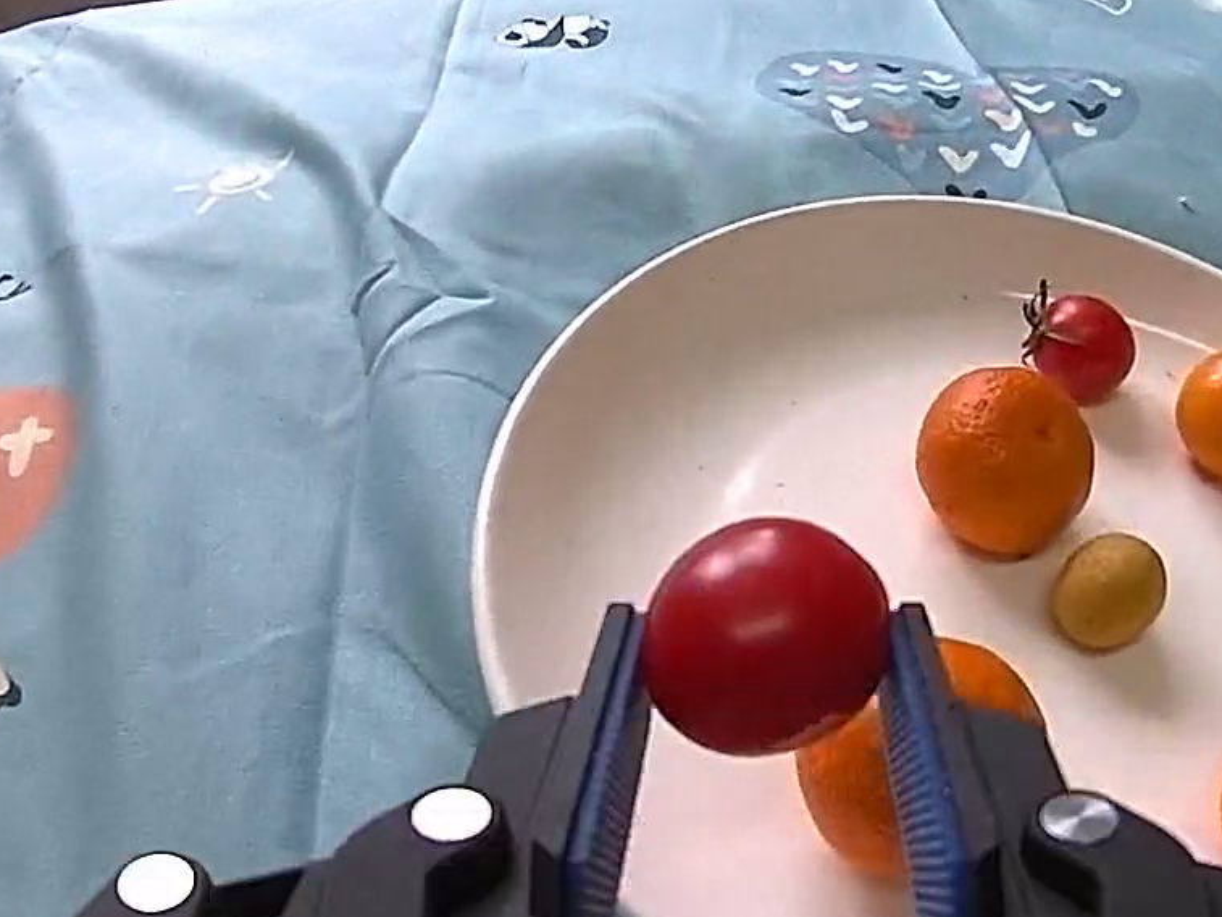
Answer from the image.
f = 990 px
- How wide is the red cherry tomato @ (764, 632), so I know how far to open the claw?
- 29 mm.
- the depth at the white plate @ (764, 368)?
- 272 mm.
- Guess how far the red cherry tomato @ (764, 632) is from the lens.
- 109 mm.
